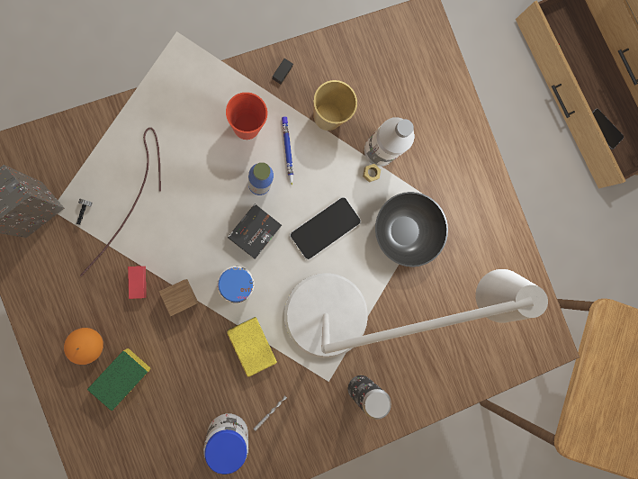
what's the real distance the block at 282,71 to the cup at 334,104 12.7 centimeters.
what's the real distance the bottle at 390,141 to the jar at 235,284 38.5 centimeters.
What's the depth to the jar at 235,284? 91.0 centimeters.
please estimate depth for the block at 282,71 103.9 centimeters.
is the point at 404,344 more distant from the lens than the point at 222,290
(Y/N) Y.
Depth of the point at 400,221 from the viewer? 106.5 centimeters.
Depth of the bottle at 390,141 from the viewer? 93.8 centimeters.
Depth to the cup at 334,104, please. 105.8 centimeters.
